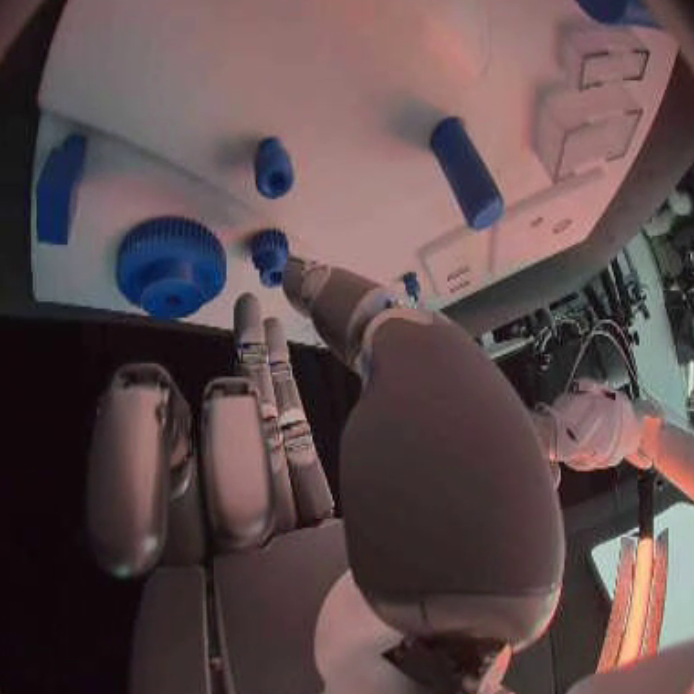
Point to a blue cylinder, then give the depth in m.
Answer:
[466,170], 0.080 m

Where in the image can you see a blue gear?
(170, 267)

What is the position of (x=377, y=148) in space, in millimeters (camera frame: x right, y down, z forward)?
(13, -66, 91)

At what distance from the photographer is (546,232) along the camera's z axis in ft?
0.640

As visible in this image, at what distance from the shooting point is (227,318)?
187 mm

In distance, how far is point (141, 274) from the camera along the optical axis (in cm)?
9.7

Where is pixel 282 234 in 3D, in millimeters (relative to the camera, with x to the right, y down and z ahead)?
(-34, -49, 125)

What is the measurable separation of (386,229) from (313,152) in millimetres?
76

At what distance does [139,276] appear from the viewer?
0.097 meters

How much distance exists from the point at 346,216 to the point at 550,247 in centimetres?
26.7

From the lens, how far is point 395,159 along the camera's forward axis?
3.87 inches

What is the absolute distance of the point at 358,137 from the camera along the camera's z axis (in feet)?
0.279

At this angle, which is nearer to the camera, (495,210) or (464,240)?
(495,210)

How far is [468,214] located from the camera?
0.272 ft

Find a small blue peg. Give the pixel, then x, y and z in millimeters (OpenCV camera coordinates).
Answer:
[271, 172], at (-24, -46, 72)

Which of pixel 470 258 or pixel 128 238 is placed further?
pixel 470 258

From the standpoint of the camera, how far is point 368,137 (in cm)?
8.6

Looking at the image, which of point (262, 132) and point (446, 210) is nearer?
point (262, 132)

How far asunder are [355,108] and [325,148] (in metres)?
0.018

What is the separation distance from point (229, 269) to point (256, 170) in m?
0.078
